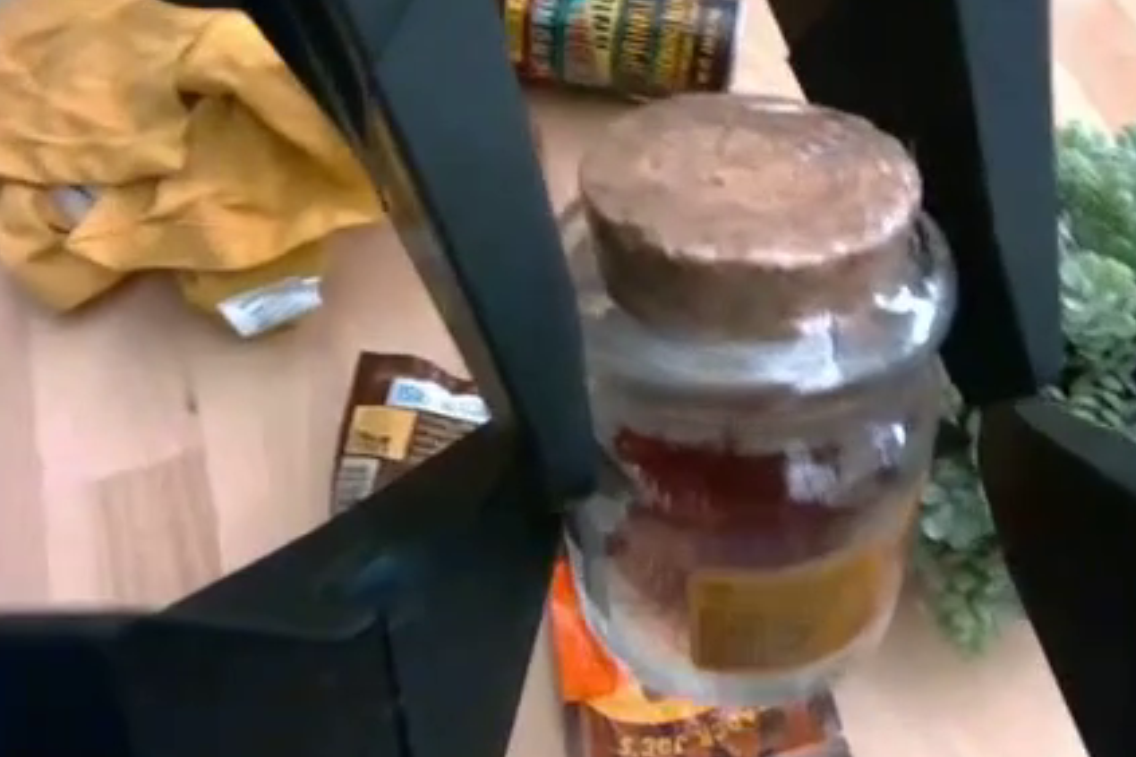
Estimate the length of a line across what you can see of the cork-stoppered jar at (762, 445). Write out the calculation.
Real size ≈ 6.1 cm
Edges: (757, 96), (767, 700)
Size in pixels = sqrt((767 - 757)^2 + (700 - 96)^2) = 604 px
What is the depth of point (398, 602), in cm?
6.1
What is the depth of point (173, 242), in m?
0.276
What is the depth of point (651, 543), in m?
0.080
